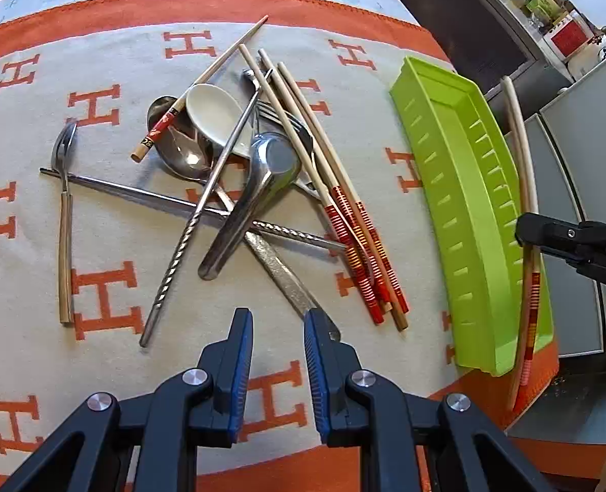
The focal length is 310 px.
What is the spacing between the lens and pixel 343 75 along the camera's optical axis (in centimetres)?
28.3

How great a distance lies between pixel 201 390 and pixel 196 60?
26.4cm

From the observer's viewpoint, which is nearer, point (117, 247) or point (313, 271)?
point (117, 247)

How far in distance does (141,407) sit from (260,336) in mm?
125

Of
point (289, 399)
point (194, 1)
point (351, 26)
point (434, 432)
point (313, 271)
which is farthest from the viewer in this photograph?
point (351, 26)

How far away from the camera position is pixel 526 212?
0.17m

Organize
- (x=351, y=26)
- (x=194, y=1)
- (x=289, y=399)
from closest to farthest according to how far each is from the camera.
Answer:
(x=289, y=399) < (x=194, y=1) < (x=351, y=26)

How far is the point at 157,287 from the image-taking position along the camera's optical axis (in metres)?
0.17

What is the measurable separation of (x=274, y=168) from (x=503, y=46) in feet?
2.45

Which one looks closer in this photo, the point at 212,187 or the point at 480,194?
the point at 212,187

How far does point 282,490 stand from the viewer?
164 millimetres

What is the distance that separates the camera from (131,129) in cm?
19.4

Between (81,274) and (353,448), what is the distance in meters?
0.22

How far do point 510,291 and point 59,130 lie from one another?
1.452ft

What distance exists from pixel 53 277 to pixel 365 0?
0.53 m

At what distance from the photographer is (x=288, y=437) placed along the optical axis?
6.94 inches

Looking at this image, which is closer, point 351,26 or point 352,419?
point 352,419

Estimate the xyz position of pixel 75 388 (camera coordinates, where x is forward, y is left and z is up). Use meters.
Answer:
(0.139, 0.135, -0.088)

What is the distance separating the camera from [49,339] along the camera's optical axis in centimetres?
14.0

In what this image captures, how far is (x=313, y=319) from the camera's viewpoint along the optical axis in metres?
0.11

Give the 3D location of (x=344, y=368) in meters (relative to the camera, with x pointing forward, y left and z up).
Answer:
(0.089, -0.013, -0.037)

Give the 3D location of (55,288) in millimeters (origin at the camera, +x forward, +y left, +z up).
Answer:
(150, 153, -28)

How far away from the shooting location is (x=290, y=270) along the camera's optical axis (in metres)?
0.21
